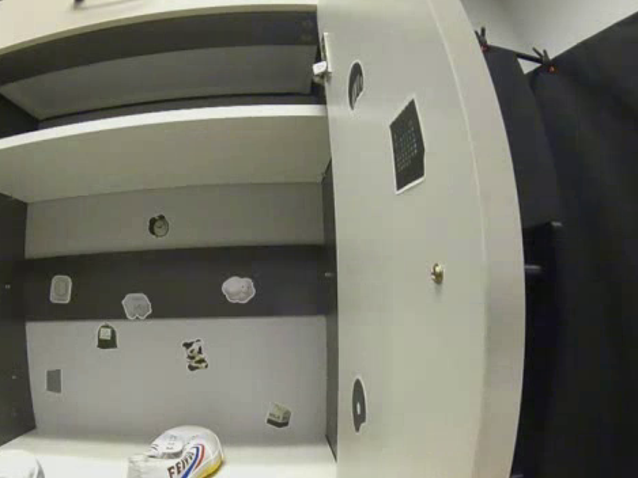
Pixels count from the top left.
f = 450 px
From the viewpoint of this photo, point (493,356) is 0.123 m away.
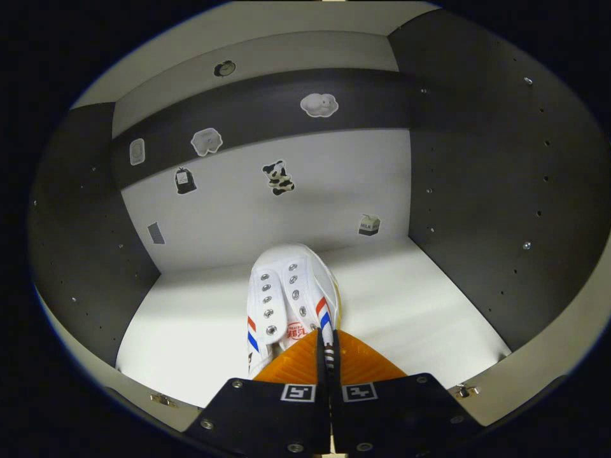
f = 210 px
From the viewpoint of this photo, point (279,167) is 0.277 m away.
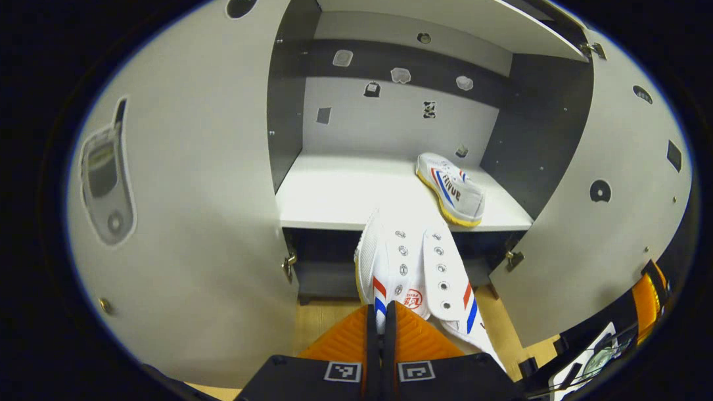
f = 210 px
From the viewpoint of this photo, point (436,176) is 0.361 m away.
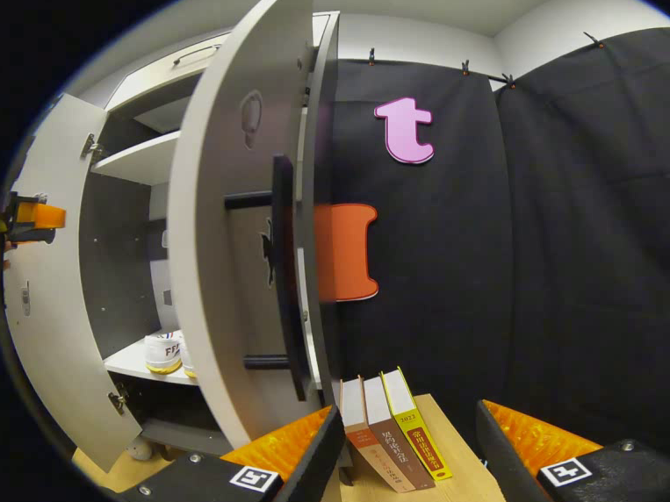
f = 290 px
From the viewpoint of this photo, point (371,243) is 0.822 m away.
